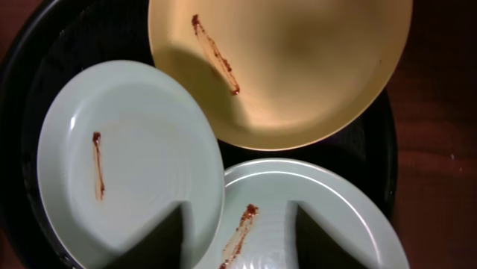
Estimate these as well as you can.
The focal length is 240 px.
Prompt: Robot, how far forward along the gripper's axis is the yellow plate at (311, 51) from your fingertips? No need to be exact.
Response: 13 centimeters

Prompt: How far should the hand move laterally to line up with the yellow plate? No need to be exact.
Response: right by 6 centimeters

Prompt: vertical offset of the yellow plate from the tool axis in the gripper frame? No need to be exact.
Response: up by 5 centimeters

